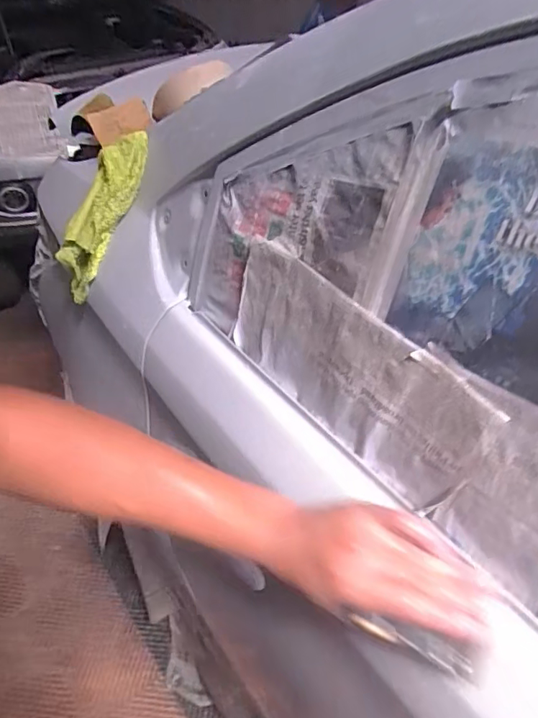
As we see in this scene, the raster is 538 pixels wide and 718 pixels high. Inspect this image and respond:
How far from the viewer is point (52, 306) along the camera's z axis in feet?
4.152

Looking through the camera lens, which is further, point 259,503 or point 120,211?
point 120,211

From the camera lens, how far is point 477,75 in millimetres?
355

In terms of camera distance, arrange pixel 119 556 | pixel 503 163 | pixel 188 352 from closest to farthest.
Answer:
pixel 503 163, pixel 188 352, pixel 119 556

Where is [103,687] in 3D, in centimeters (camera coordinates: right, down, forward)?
(-40.6, 80.8, 125.4)

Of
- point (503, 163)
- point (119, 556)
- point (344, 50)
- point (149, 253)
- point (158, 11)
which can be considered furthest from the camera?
point (158, 11)

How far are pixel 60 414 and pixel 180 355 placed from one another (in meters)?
0.303

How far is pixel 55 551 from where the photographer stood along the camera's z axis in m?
1.518

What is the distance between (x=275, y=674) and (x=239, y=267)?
2.000ft

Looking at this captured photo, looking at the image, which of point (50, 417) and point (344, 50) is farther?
point (344, 50)

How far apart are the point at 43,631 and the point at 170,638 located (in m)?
0.342

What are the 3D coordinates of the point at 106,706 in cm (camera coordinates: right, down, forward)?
(-39.2, 83.5, 122.7)

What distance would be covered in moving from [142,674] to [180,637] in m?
0.119

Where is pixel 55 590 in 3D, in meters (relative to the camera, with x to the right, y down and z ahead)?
(-0.601, 0.650, 1.432)

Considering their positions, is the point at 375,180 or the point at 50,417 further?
the point at 375,180

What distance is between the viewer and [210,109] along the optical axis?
0.662 meters

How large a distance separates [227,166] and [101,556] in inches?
50.04

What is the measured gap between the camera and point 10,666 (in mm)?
1271

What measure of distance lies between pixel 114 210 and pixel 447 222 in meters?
0.566

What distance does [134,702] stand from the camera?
123.2 centimetres

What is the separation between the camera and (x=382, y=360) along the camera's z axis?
42.7cm

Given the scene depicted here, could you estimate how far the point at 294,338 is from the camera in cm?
51.9

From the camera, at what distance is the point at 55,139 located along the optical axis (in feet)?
5.721
